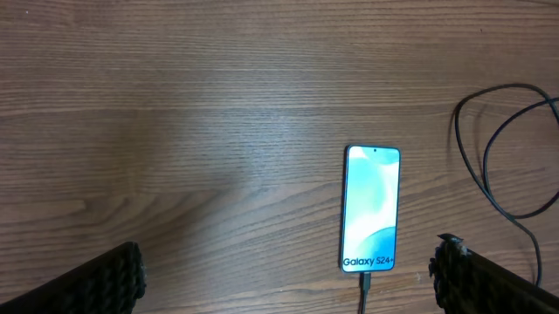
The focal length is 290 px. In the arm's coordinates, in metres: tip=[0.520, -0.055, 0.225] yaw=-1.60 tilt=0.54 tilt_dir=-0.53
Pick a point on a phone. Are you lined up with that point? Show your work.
Phone: at (371, 174)
Spot straight below the gripper: (222, 190)
Offset right in the image ≈ 0.182 m
Offset up in the image ≈ 0.017 m
Image right, in the arm's axes = (cos(yaw), sin(yaw)) = (cos(-1.60), sin(-1.60)) = (-0.029, -1.000)
Image up, in the arm's axes = (-sin(yaw), cos(yaw)) = (1.000, -0.029)
Move = offset right × image right + offset up × image up = 0.182 × (-0.029, -1.000) + 0.017 × (1.000, -0.029) = (0.012, -0.182) m
Goal = tip + move = (0.520, -0.055) + (0.012, -0.182) = (0.532, -0.237) m
Length of the move = √(0.012² + (-0.182)²) = 0.182 m
Lined up (within 0.02 m)? 0.182 ≥ 0.02, so no
